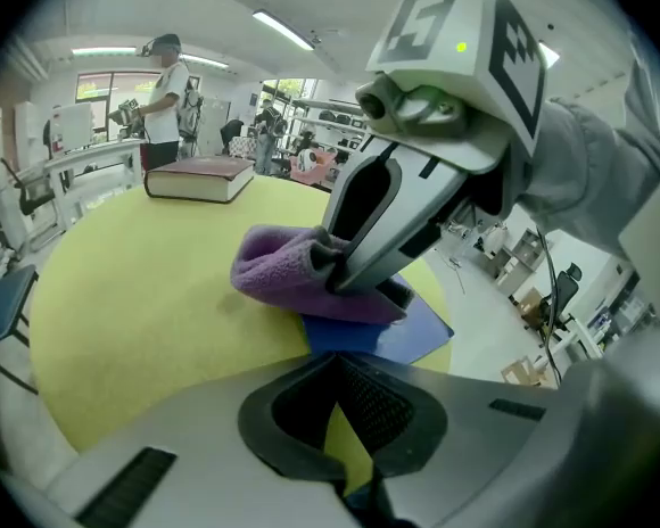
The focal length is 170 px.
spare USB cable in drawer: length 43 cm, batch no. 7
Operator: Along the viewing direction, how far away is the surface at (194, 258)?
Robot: approx. 14.7 cm
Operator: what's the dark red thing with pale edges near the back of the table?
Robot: It's a thick hardcover book.
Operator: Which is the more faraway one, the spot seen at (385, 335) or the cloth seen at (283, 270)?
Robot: the spot seen at (385, 335)
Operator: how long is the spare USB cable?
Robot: 43 cm
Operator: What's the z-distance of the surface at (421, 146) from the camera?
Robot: approx. 9.1 cm
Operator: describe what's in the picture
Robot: A gripper holds a folded purple cloth over a yellow table with a book and a flat blue item on it, in a workshop-like room with people in the background.
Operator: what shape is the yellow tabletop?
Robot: Round
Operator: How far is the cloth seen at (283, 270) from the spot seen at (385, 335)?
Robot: approx. 10.4 cm
